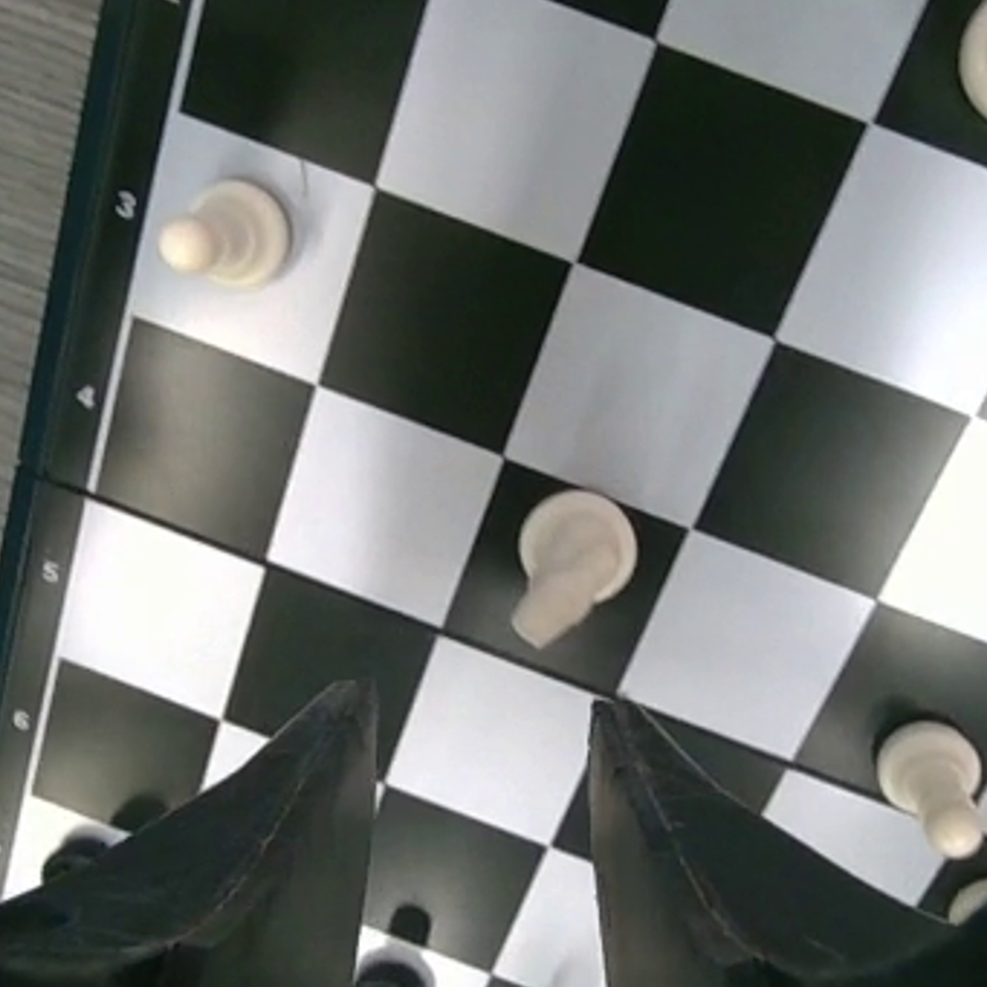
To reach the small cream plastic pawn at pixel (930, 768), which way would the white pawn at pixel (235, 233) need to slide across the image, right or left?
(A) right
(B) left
(A)
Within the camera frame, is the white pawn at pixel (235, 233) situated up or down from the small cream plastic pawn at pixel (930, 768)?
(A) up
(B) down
(A)
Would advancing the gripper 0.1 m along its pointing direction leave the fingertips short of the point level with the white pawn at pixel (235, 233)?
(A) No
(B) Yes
(A)
